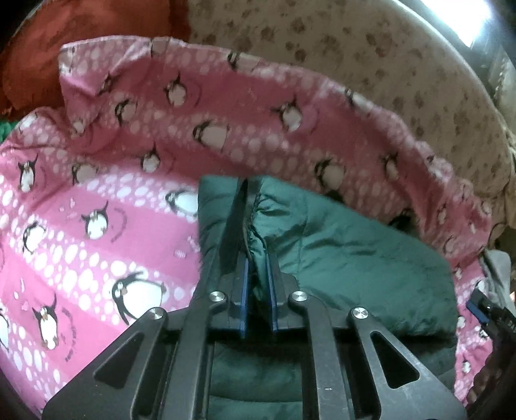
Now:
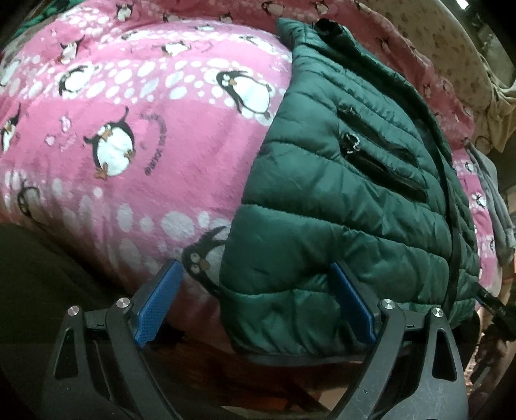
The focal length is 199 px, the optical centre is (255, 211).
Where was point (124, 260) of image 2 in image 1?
out of view
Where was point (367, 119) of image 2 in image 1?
out of view
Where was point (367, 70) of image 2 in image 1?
hidden
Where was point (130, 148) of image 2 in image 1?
moved
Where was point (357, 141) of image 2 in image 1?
out of view
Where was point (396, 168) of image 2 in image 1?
out of view
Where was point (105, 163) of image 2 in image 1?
moved
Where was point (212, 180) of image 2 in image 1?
out of view
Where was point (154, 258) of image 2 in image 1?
out of view
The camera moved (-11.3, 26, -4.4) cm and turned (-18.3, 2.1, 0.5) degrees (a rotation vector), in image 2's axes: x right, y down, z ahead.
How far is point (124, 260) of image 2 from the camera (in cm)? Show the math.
In image 1: out of view, so can't triangulate
Depth ~ 10.5 cm
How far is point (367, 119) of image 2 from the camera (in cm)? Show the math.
In image 1: out of view, so can't triangulate
Depth ~ 15.3 cm
